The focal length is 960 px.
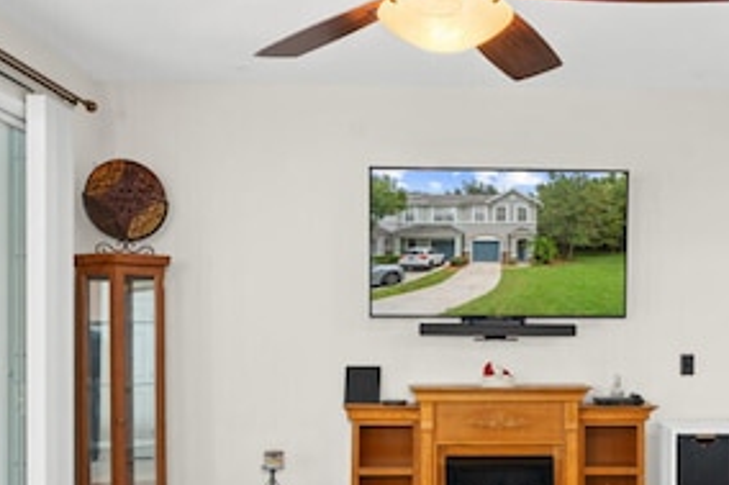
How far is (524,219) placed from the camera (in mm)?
5205

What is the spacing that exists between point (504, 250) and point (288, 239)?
1.17m

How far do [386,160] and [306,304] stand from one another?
0.90 metres

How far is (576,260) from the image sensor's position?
5152 millimetres

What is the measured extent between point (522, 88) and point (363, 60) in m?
0.96

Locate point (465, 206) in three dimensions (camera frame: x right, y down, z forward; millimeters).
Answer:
(558, -190, 5243)

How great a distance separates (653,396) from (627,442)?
12.2 inches

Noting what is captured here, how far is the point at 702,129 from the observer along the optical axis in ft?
17.2

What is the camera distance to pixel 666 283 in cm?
518

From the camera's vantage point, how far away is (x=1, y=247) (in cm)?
451

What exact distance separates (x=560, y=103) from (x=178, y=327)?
2415 mm

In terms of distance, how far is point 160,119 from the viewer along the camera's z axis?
552 cm

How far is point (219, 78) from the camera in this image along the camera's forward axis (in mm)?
5381

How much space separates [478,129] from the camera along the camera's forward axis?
17.5 ft

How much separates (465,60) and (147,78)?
5.68 ft

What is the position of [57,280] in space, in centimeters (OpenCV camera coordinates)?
(-140, 20, 474)

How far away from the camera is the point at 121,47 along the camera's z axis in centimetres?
489

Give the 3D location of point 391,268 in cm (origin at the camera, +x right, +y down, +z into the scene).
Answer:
(16, 14, 526)
